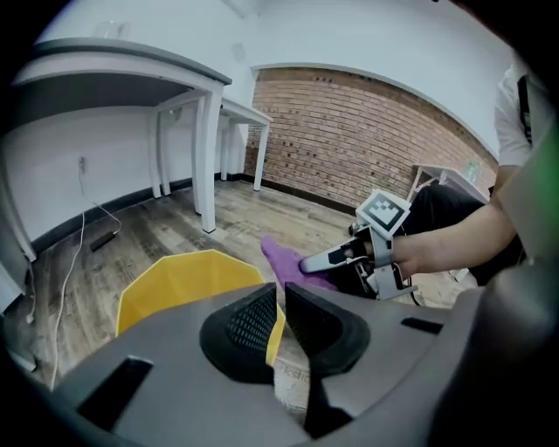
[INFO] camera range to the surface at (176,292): 20 cm
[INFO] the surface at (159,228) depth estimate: 61 cm
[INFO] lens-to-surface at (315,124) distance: 115 cm
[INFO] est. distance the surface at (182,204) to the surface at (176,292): 91 cm
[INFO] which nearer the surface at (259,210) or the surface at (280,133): the surface at (259,210)
